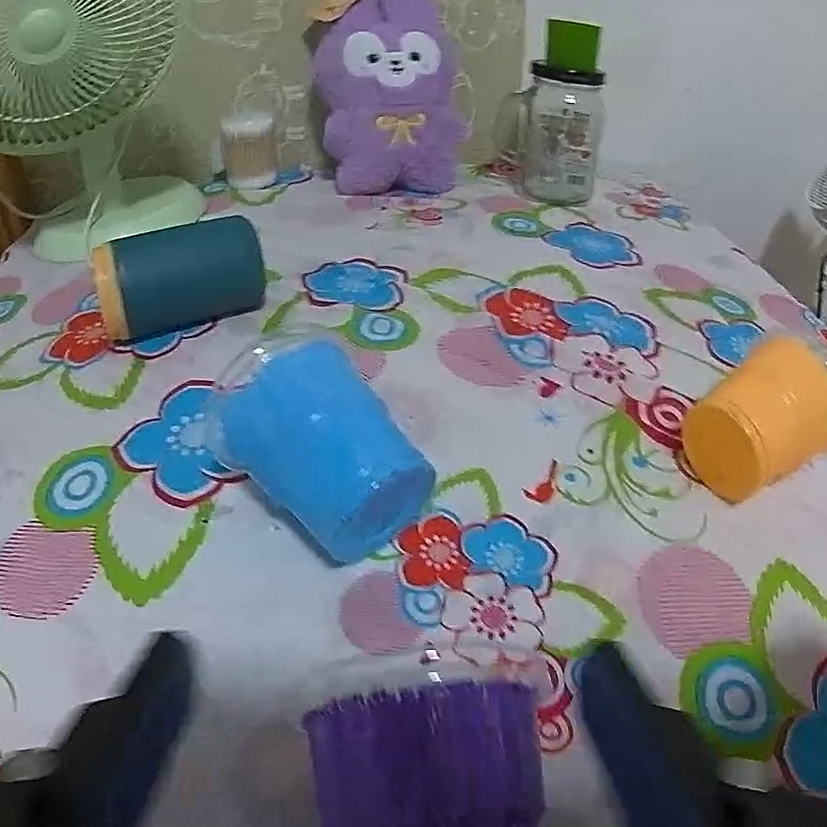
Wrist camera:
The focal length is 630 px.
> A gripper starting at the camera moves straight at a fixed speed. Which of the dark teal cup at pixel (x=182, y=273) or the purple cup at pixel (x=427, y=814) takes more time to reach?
the dark teal cup
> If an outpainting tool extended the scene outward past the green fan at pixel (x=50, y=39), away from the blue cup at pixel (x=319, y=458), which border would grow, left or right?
left
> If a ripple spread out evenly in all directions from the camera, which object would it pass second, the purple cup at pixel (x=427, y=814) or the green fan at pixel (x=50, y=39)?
the green fan
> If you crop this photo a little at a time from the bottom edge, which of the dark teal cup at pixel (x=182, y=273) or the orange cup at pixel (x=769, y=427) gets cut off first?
the orange cup
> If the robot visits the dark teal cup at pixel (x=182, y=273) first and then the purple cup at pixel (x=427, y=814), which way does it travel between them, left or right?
right
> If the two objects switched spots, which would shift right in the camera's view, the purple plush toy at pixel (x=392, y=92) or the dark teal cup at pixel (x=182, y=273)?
the dark teal cup
